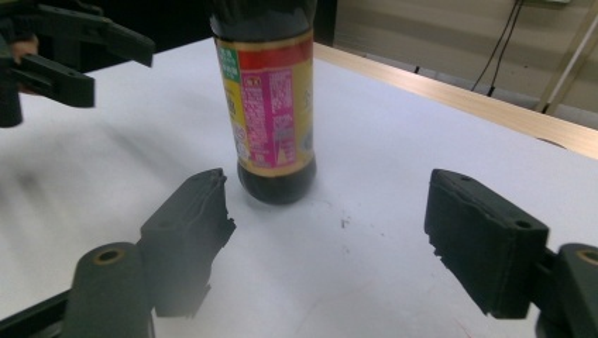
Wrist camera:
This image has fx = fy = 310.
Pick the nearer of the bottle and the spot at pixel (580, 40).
bottle
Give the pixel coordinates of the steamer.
not in this picture
